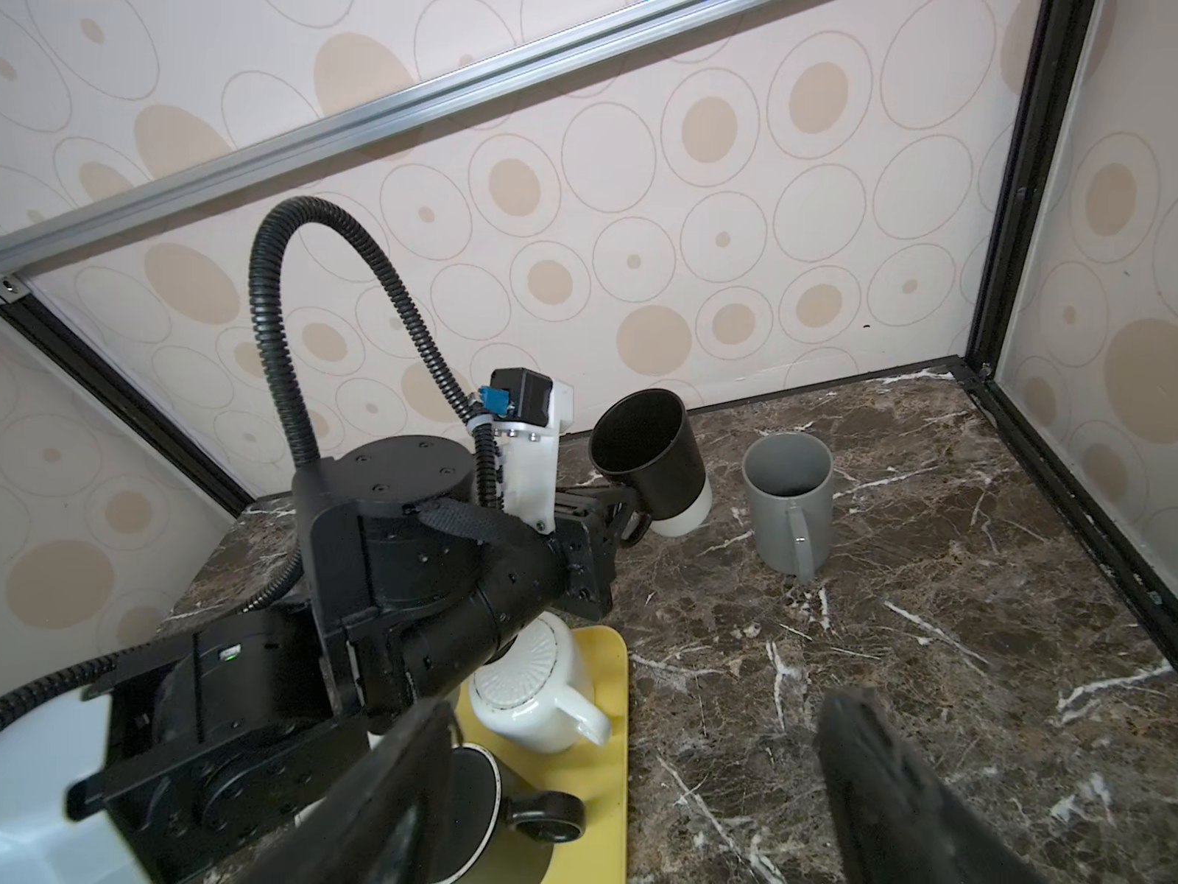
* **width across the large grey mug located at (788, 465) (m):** 0.07
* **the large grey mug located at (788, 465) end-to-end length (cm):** 13
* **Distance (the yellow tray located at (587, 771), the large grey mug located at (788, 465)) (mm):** 312
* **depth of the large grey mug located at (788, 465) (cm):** 49
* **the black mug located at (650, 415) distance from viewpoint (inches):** 17
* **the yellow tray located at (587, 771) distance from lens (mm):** 417
